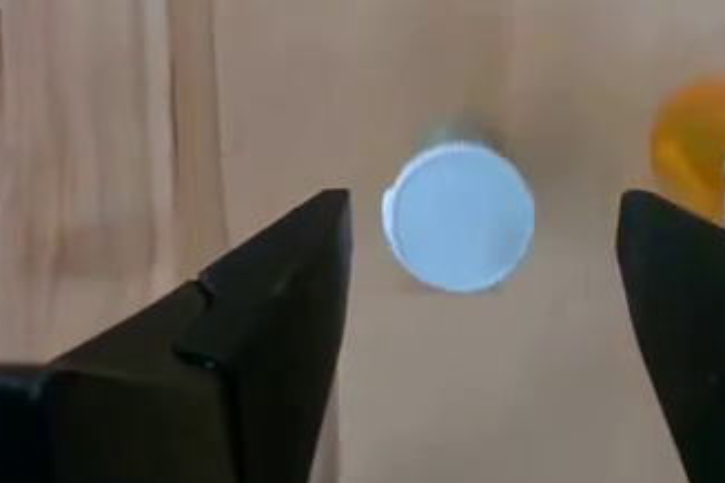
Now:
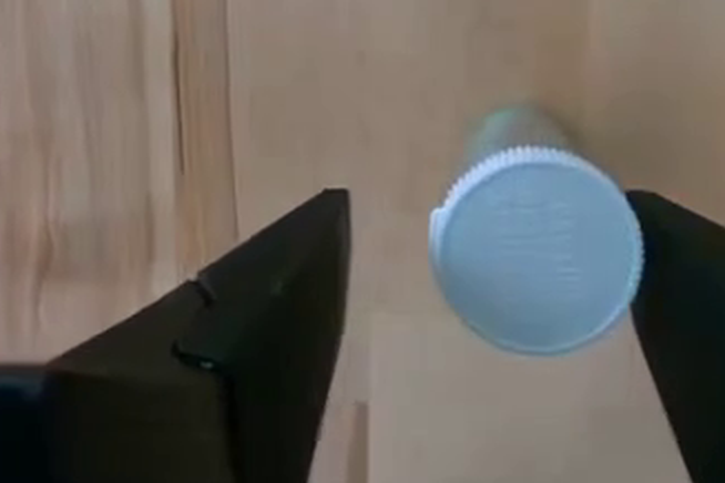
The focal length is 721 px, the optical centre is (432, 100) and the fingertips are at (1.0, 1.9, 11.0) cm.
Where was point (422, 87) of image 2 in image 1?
[377, 102]
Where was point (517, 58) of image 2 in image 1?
[452, 75]
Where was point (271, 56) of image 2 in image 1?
[253, 80]
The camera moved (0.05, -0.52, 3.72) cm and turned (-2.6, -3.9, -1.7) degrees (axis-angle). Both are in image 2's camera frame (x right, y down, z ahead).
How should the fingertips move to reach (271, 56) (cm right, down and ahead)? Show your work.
Same point in image 1: (253, 80)
Lens distortion: small
With the camera's turn undone = (253, 80) rotated by (2.6, 3.9, 1.7) degrees = (305, 43)
Shift in x = 305 − 271 = 34 px
Pixels from centre = 305 − 432 = -127 px
Depth = (focal length × move right − pixels from centre × move ahead) / shift = (721 × 0.05 − (-127) × 3.72) / 34 = (36.05 − (-472.44)) / 34 = 508.49 / 34 = 15.0 cm
Right of the camera = (x − centre x) × depth / focal length = (271 − 432) × 15.0 / 721 = -3.3 cm
Down from the camera = (y − centre y) × depth / focal length = (56 − 100) × 15.0 / 721 = -0.9 cm
From the fingertips = (right, down, depth) − fingertips = (-3.3, -0.9, 15.0) − (1.0, 1.9, 11.0) = (-4.3, -2.8, 4.0) cm
If I closed now, would that point be between the fingertips? no
